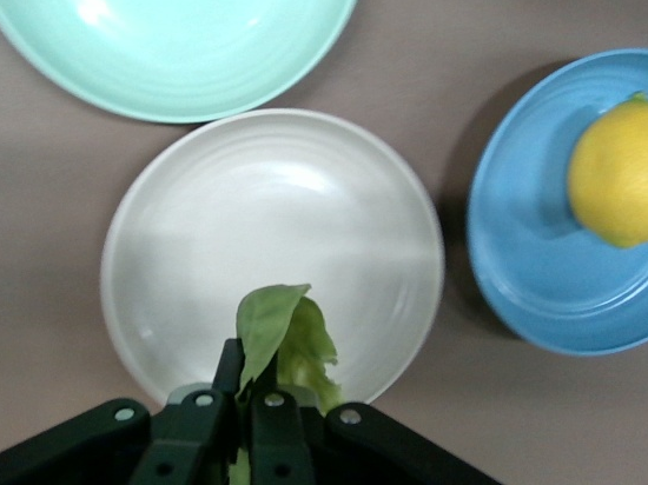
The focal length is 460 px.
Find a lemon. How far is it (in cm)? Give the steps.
Location: (609, 178)
Opposite edges: (609, 110), (609, 243)
Span in pixels = 243 - 110 = 133 px
True span ~ 7.8 cm
Depth = focal length * true span / span in pixels = 460 * 7.8 / 133 = 27.0 cm
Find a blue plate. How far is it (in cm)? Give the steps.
Location: (573, 293)
Opposite edges: (560, 70), (560, 351)
Span in pixels = 351 - 70 = 281 px
True span ~ 17.2 cm
Depth = focal length * true span / span in pixels = 460 * 17.2 / 281 = 28.2 cm
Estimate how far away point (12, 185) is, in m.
0.255
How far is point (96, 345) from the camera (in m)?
0.277
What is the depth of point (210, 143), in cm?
24.7
